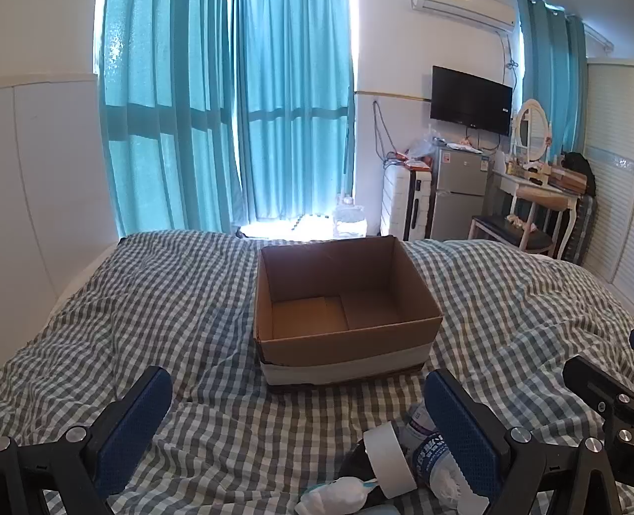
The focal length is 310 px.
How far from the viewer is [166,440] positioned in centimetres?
27.6

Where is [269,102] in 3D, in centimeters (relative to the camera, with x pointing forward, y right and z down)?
(197.4, -31.7, -111.5)

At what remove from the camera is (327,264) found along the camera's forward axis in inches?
20.13

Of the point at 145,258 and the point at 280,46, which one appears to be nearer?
the point at 145,258

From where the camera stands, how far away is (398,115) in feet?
6.652

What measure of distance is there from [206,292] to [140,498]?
392 mm

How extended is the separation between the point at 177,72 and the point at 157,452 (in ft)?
6.518

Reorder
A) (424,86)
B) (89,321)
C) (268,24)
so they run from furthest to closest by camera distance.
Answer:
(424,86) > (268,24) > (89,321)

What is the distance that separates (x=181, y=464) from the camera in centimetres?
24.1

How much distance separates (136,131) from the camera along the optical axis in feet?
3.827

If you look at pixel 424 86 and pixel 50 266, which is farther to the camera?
pixel 424 86

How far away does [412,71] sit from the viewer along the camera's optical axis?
189.3 cm

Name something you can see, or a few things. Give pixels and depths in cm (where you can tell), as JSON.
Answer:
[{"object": "crushed water bottle", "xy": [431, 454]}, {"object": "white tape roll", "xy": [388, 460], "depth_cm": 23.2}]

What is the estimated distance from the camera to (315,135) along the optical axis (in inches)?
82.64

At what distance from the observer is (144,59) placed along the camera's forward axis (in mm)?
1115

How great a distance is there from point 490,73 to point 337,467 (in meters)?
2.686

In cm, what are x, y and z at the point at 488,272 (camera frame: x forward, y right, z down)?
(50.2, 31.8, 2.2)

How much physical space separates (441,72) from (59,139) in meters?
2.211
